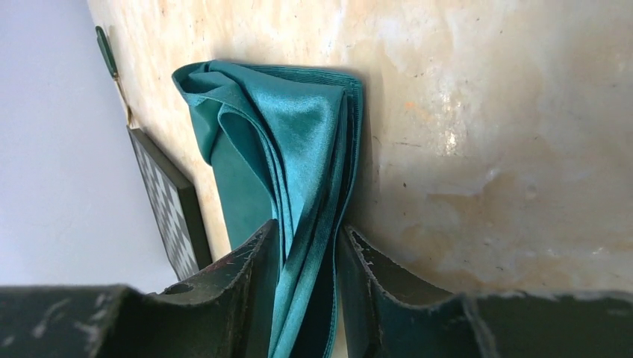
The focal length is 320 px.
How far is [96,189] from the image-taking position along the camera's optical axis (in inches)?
29.79

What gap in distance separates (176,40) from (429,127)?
9.88 inches

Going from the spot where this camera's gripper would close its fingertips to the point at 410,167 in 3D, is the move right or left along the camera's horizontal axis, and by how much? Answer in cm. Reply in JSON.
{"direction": "right", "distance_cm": 3.5}

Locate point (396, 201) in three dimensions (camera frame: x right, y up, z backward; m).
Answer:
(0.029, -0.008, -0.119)

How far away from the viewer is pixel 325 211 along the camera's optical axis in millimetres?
134

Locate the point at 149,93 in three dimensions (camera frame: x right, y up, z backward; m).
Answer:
(-0.226, 0.118, -0.433)

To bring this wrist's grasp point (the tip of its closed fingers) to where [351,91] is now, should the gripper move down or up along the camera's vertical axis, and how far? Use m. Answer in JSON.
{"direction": "up", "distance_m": 0.053}

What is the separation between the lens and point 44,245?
2.335 feet

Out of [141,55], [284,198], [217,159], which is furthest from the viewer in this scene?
[141,55]

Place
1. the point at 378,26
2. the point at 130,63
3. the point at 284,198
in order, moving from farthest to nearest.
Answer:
1. the point at 130,63
2. the point at 284,198
3. the point at 378,26

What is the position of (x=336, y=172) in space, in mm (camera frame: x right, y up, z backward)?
(8, 3, -126)

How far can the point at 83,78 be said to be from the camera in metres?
0.719

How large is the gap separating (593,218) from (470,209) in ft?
0.095

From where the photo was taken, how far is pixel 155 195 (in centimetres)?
54.1

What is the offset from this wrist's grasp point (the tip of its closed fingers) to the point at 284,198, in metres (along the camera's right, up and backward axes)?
(-0.012, 0.012, -0.010)

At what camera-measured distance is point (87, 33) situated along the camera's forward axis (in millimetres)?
716

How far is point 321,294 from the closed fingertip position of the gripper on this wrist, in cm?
3.4

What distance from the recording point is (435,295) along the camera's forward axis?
0.069 metres

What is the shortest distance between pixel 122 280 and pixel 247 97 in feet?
2.782

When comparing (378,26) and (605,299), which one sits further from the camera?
(378,26)

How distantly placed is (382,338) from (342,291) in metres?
0.070

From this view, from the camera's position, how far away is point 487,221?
0.092 metres

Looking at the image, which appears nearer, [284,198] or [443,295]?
[443,295]

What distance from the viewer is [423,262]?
117 millimetres

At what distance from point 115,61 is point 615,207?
74.3 cm

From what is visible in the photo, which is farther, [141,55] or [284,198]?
[141,55]
